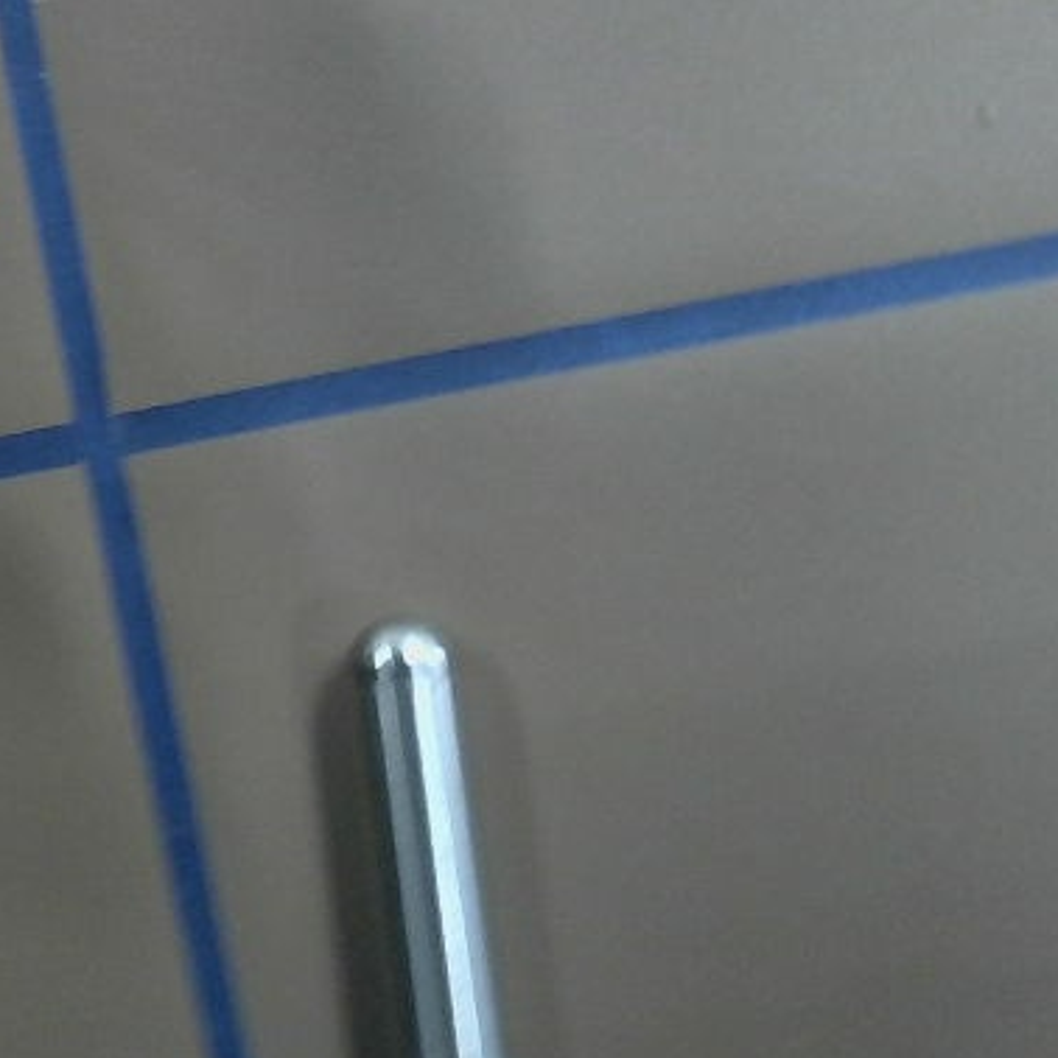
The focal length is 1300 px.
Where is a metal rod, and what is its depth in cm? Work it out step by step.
Location: (404, 670)
Endpoints: (404, 909), (479, 898)
Span in pixels = √((479 − 404)² + (909 − 898)²) = 76 px
Actual span ≈ 1.6 cm
Distance from the camera = focal length × actual span / span in pixels = 1300 × 1.6 / 76 = 27.4 cm
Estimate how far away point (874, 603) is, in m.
0.28
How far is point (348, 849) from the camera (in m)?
0.29
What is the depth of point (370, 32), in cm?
29.0
